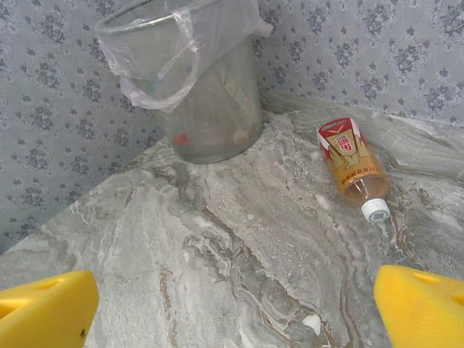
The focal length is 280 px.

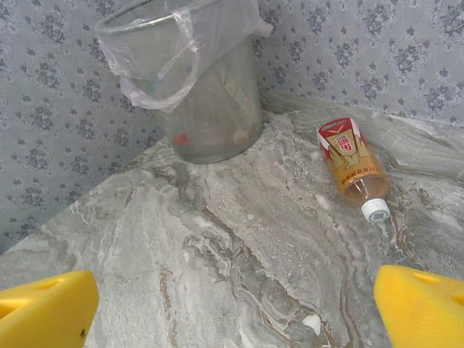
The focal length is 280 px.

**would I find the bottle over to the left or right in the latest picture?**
right

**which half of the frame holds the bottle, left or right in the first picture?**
right

